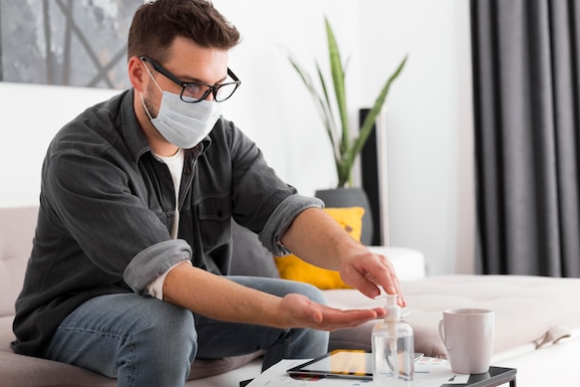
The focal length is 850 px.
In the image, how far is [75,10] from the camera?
116 inches

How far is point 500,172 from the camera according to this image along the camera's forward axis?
3.98 metres

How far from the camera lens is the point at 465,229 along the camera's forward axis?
4164 mm

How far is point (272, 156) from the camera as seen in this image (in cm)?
382

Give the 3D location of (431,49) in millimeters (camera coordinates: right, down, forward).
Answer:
(704, -711, 4195)

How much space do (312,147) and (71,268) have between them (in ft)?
8.27

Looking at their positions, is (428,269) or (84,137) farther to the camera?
(428,269)

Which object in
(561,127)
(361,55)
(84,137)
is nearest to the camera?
(84,137)

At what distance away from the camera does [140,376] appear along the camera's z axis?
1.38 m

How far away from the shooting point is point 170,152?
5.77 ft

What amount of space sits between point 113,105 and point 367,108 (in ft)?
8.71

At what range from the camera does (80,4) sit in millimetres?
2967

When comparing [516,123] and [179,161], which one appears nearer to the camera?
[179,161]

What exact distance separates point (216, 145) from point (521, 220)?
7.70ft

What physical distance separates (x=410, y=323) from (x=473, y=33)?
2.40 meters

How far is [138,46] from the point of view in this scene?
1679 millimetres

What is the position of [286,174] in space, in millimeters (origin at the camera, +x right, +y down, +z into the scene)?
(-16, -88, 3910)

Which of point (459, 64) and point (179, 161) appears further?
point (459, 64)

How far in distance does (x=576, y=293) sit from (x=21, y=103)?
184cm

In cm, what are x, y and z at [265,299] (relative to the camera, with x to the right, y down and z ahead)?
(-4, 16, 129)

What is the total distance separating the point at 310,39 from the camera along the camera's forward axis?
407 cm

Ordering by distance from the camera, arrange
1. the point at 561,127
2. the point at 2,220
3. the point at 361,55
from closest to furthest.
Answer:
1. the point at 2,220
2. the point at 561,127
3. the point at 361,55

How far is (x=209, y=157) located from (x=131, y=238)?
43cm
